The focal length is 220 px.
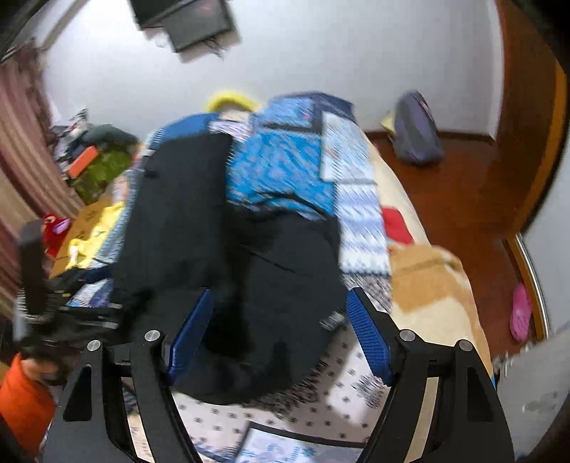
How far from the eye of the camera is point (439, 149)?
0.983 m

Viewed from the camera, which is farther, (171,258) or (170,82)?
(170,82)

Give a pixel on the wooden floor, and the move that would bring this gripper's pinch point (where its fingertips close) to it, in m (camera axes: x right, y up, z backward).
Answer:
(463, 185), offset (1.050, 0.326, -0.762)

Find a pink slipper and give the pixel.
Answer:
(520, 313)

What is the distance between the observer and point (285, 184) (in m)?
0.448

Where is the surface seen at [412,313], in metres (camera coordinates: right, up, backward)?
(0.156, -0.088, -0.208)

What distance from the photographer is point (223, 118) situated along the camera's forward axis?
2.159ft

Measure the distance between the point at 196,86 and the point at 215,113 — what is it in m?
0.765

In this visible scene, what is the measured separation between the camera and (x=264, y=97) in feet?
3.933

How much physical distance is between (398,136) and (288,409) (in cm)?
135.9

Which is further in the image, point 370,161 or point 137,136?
point 137,136

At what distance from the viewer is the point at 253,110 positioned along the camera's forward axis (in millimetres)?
1261

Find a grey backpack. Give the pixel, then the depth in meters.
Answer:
[416, 131], 0.976 meters

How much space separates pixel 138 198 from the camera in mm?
206

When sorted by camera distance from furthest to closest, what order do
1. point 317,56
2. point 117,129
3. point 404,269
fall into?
point 117,129, point 317,56, point 404,269

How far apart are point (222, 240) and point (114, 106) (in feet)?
6.068

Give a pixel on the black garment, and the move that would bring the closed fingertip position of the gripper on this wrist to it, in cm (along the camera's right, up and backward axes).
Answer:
(185, 213), offset (-8.5, 5.8, -5.8)

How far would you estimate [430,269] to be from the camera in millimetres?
243

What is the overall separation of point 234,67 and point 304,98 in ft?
2.672

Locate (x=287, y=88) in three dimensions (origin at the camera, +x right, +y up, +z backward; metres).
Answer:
(0.059, 0.924, -1.140)

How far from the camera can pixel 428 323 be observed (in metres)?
0.194
